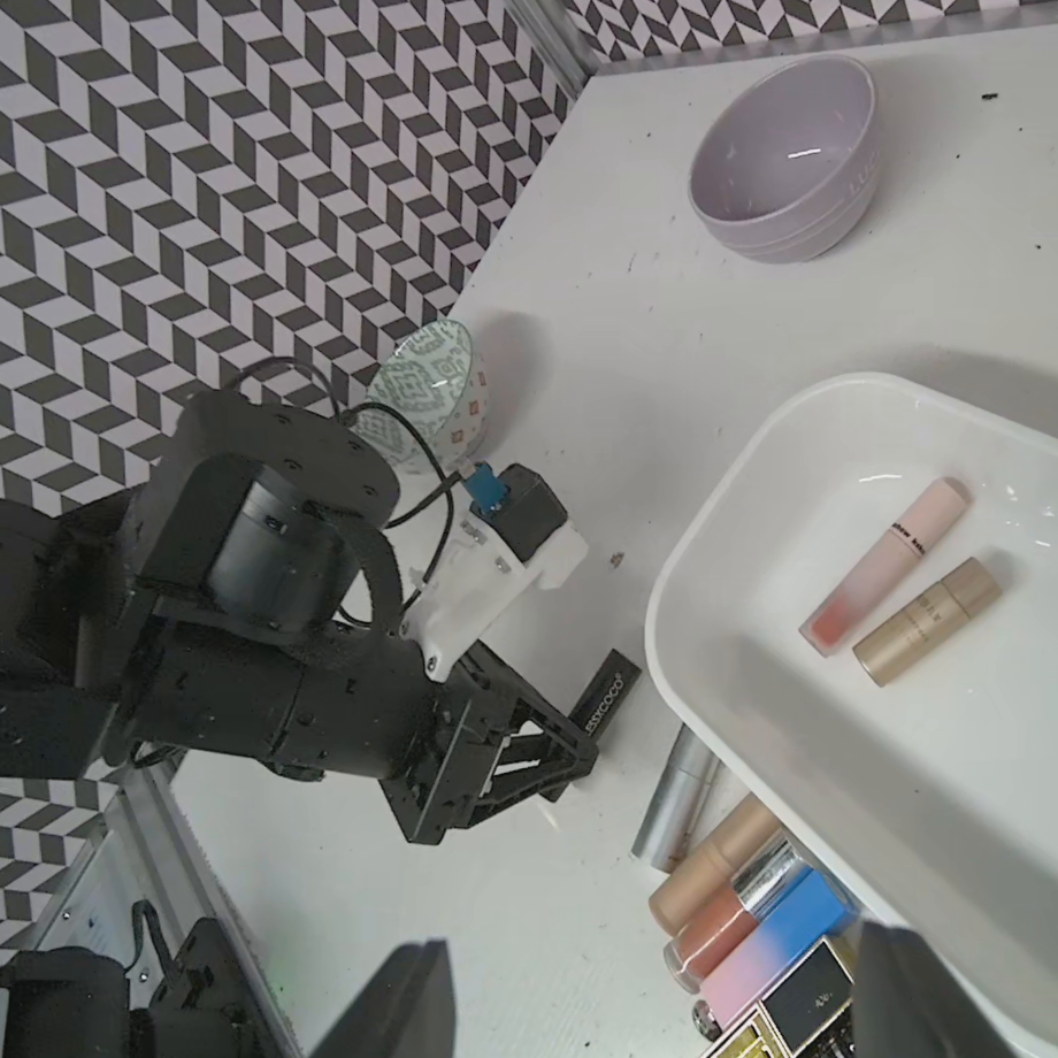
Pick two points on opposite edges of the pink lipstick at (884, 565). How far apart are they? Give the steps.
Real size ≈ 9.4 cm
Endpoints: (811, 643), (962, 484)
Size in the image = √((962 - 811)² + (643 - 484)²) = 219 px
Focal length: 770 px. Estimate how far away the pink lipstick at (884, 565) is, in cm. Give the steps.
Distance from the camera = focal length × real size / size in the image = 770 × 9.4 / 219 = 33.1 cm
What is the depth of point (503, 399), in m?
0.580
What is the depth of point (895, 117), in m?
0.484
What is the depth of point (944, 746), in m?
0.316
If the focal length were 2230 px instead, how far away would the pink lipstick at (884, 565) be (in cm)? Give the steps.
Distance from the camera = focal length × real size / size in the image = 2230 × 9.4 / 219 = 95.7 cm
